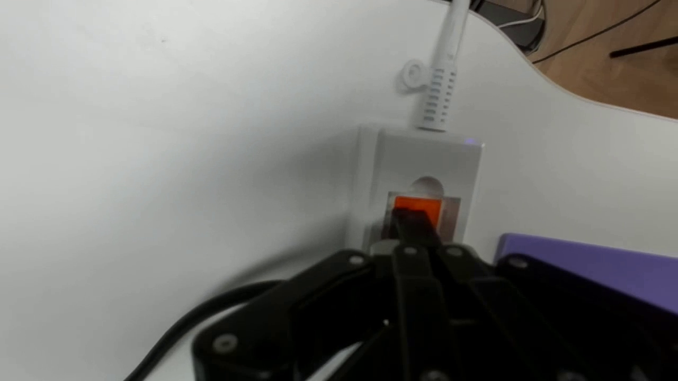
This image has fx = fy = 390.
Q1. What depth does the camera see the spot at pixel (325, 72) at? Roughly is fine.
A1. Approx. 0.19 m.

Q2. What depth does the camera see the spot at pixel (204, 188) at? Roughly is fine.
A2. Approx. 0.19 m.

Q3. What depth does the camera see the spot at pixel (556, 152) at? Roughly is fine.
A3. Approx. 0.22 m.

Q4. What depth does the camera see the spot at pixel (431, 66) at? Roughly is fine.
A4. Approx. 0.19 m.

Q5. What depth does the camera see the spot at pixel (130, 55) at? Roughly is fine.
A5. Approx. 0.18 m.

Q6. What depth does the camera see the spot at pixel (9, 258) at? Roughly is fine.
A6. Approx. 0.19 m.

